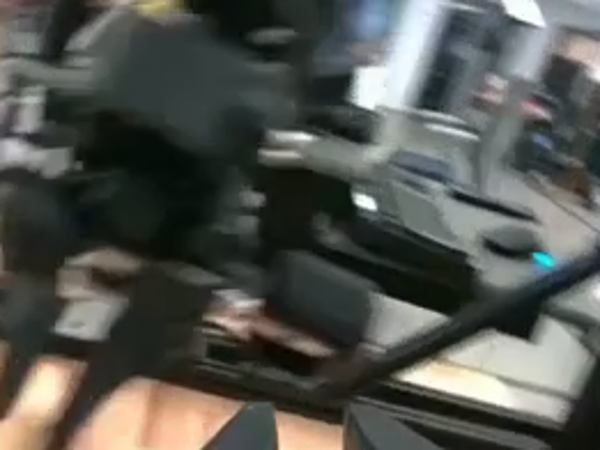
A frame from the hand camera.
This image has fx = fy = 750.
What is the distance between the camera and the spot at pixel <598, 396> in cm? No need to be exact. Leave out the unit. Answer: 60
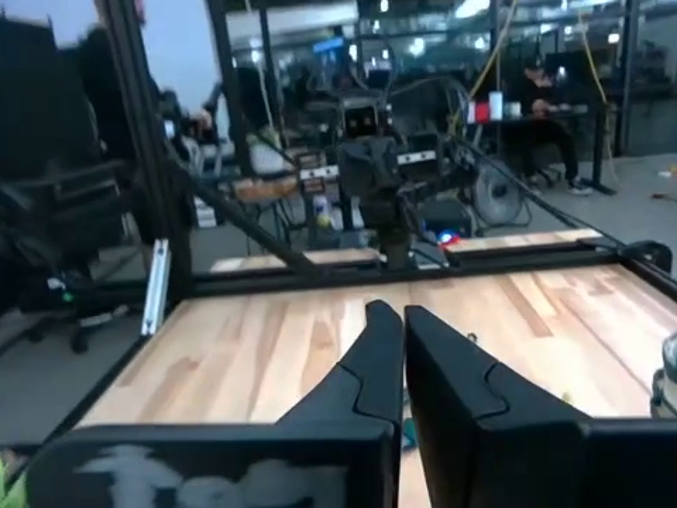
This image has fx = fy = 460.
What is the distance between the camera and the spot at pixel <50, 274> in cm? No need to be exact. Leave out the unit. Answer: 79
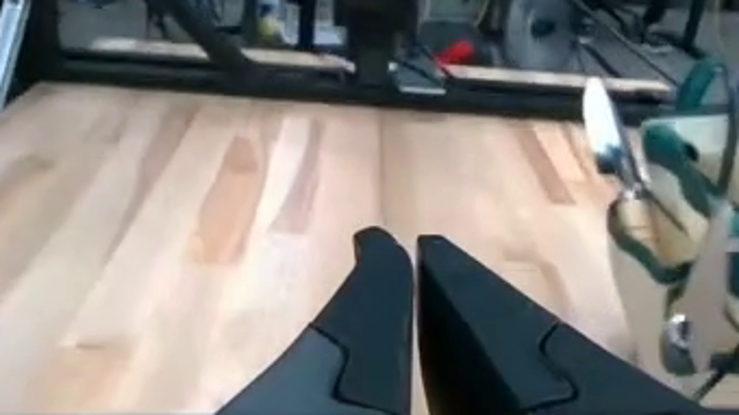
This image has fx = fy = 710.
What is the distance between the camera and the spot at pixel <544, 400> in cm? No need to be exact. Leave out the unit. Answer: 6
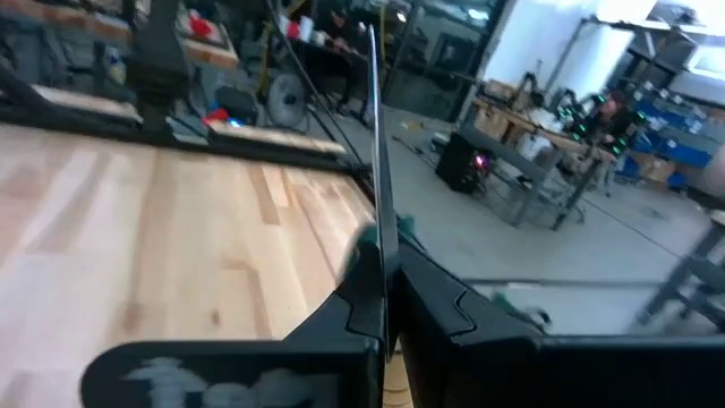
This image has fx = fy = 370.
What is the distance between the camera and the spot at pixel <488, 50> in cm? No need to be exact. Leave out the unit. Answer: 491
